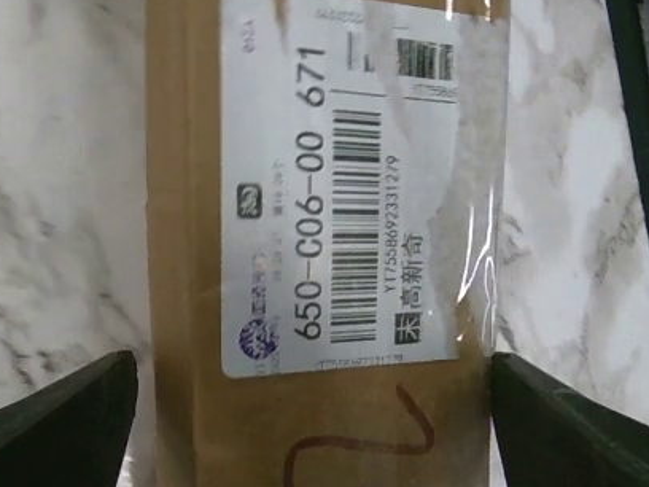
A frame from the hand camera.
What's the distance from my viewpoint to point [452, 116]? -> ~13.3 cm
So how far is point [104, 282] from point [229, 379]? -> ~7.8 cm
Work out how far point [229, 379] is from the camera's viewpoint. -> ~11.8 cm
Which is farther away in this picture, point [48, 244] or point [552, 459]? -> point [48, 244]
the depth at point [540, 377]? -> ~12.1 cm
